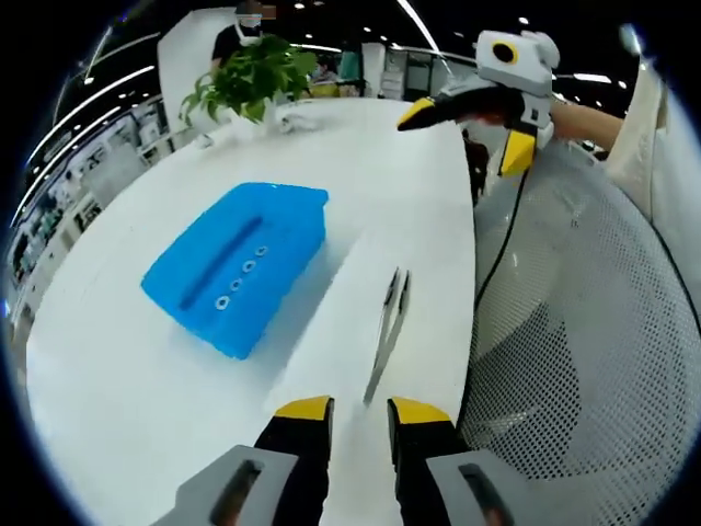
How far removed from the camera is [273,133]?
556 millimetres

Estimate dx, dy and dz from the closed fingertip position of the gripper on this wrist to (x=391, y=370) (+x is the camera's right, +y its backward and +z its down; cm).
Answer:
(1.7, -4.1, 0.3)

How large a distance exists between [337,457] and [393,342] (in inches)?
3.70

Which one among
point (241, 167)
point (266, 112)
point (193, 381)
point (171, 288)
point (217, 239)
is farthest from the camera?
point (266, 112)

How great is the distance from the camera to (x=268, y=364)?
156 millimetres

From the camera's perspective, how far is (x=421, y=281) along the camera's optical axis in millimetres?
209

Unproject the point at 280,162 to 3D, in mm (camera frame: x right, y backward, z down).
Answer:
(-161, -387, -237)

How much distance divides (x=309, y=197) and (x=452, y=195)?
22.1cm

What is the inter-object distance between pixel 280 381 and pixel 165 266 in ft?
0.488

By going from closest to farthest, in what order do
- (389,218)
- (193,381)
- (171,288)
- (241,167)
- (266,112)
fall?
(193,381) → (171,288) → (389,218) → (241,167) → (266,112)

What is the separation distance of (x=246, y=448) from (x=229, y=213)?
0.236 m

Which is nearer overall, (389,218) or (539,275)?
(539,275)

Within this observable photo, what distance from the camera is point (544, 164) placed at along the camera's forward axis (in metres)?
0.186

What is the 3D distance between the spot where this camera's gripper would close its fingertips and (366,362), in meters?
0.045

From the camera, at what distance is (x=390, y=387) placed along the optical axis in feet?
0.487

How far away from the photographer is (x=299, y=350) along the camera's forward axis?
0.540 feet

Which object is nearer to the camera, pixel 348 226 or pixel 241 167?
pixel 348 226

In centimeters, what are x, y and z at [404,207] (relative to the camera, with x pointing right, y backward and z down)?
(5.4, -28.4, -9.9)

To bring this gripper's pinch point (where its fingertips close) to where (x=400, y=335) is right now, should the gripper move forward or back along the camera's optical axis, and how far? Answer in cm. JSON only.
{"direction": "forward", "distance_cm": 5.9}

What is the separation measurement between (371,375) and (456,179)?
0.357m

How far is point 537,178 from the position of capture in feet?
0.648

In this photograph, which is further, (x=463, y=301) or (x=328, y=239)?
(x=328, y=239)

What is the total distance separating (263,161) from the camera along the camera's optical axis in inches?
15.73

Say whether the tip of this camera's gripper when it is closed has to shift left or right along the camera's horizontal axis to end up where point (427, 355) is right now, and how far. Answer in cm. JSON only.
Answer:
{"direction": "right", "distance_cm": 4.5}

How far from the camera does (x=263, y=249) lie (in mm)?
226

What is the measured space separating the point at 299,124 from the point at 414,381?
27.11 inches

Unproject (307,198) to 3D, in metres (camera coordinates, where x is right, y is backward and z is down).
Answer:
(-0.055, -0.213, -0.084)
